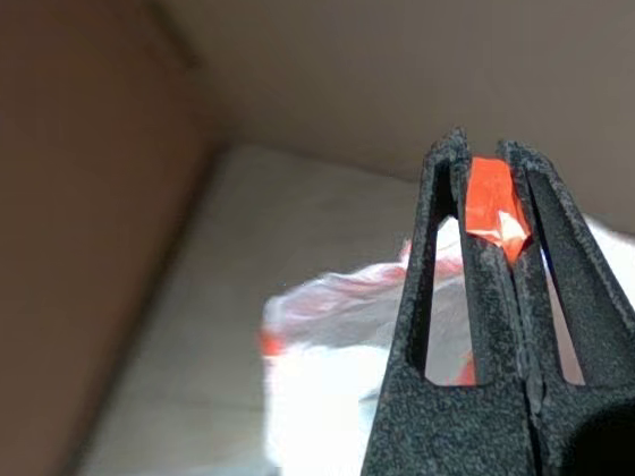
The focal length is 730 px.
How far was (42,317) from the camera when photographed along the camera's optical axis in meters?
1.09

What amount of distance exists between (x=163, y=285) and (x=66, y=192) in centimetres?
23.3

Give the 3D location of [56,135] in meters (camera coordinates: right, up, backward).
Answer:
(-0.368, 0.149, -1.100)

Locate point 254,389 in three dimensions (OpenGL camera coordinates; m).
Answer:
(-0.085, -0.215, -1.086)

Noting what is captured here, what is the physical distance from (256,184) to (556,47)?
0.68 metres

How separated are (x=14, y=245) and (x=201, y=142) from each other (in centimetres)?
41.8

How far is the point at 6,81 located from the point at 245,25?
32.5 centimetres

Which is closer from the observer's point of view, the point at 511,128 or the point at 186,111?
the point at 511,128

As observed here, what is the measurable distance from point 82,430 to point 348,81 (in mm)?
646

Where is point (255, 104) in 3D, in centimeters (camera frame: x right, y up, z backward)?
(-10.0, 22.4, -124.0)

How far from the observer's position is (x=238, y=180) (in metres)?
1.35

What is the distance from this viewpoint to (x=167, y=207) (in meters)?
1.30

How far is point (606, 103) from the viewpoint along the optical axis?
78.6cm

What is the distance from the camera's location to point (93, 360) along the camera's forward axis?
1.18 m

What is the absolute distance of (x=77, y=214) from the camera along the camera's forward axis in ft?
3.73

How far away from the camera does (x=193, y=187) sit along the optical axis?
1357mm

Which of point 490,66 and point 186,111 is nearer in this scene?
point 490,66

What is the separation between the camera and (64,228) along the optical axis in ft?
3.67

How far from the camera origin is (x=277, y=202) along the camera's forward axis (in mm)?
1278

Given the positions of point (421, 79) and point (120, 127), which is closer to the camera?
point (421, 79)

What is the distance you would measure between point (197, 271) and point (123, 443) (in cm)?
28.8
